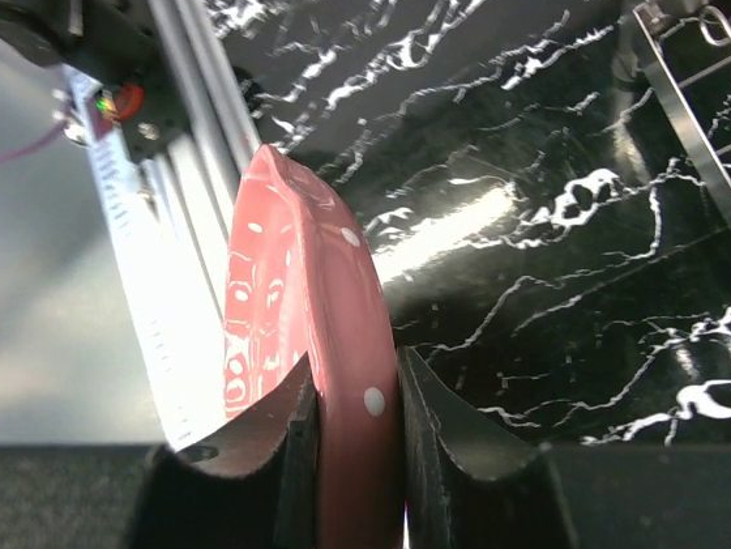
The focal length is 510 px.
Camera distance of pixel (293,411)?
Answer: 4 inches
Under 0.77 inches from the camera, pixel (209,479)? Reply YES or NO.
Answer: NO
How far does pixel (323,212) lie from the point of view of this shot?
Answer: 5 inches
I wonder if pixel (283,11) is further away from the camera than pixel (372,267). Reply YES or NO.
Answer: YES
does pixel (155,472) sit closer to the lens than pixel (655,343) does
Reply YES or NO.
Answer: YES
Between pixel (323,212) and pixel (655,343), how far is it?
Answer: 9 inches
